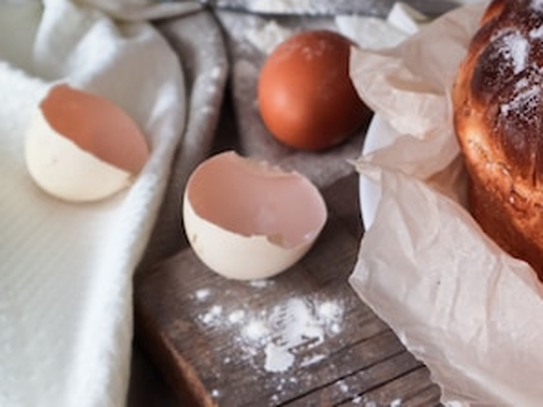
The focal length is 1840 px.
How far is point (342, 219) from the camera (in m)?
0.711
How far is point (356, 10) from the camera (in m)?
0.807
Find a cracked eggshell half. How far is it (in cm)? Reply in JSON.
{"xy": [250, 217], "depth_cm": 69.2}
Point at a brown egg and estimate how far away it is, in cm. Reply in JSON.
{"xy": [310, 90], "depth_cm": 73.2}
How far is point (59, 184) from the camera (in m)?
0.705
